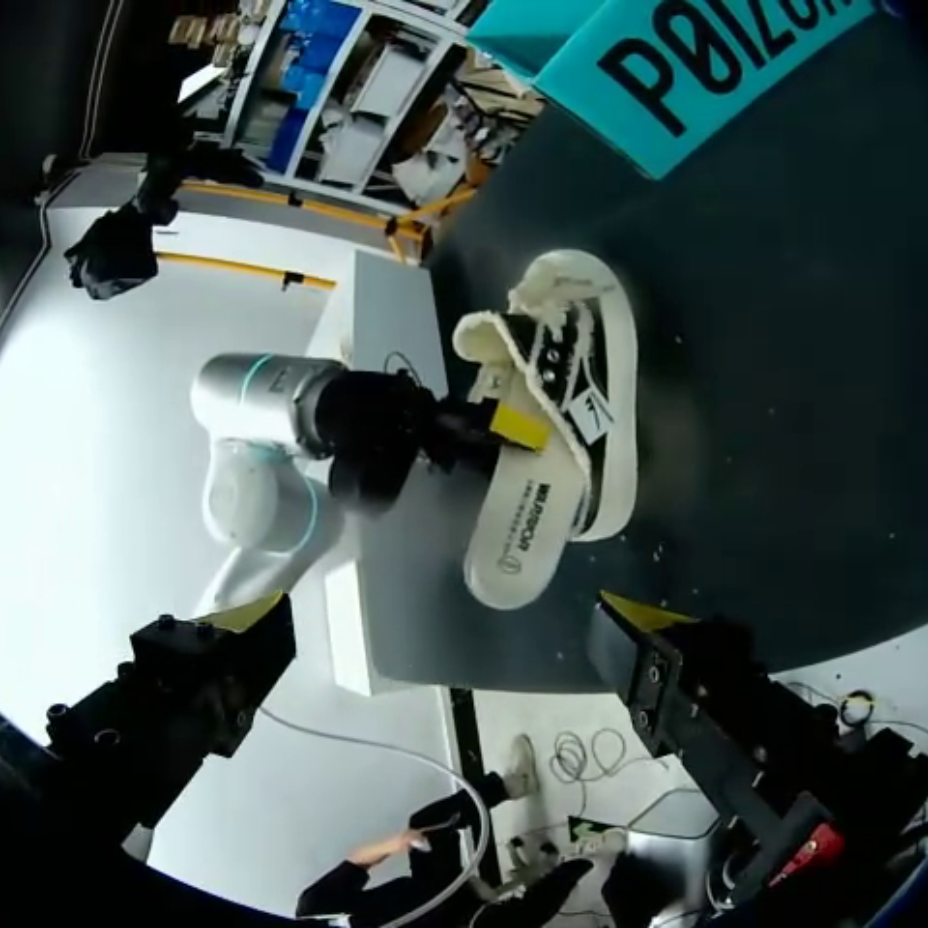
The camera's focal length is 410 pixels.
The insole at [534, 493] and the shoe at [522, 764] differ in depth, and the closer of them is the insole.
